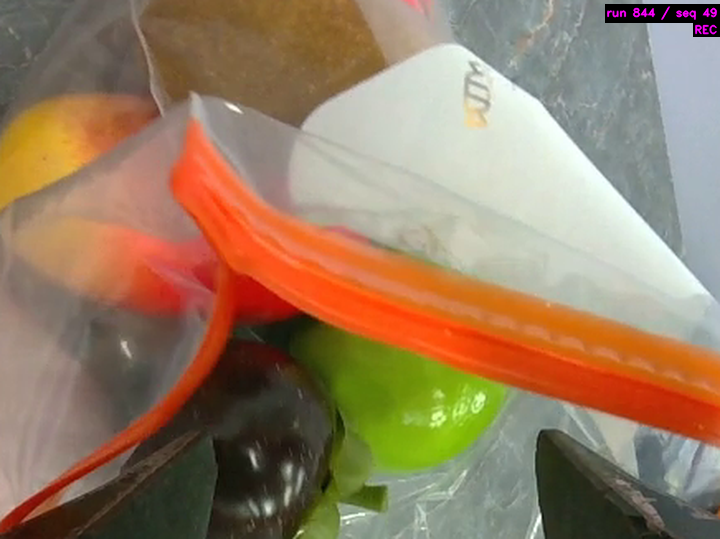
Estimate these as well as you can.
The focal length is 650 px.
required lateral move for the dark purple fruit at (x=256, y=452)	left
